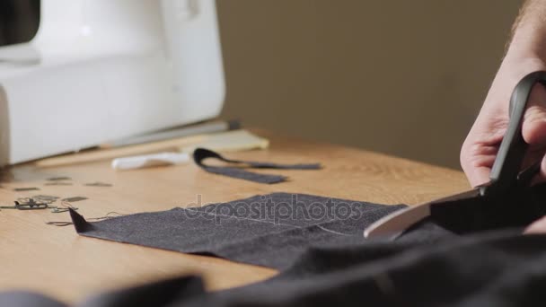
- the metal scissor blade at (410,216) camera range: 1.03m
- the fabric scrap at (248,164) camera distance: 1.49m
- point-to-point distance the fabric scrap at (248,164)–the point at (487,249): 0.64m
- which farther the cut fabric piece at (245,228) or the point at (487,249): the cut fabric piece at (245,228)
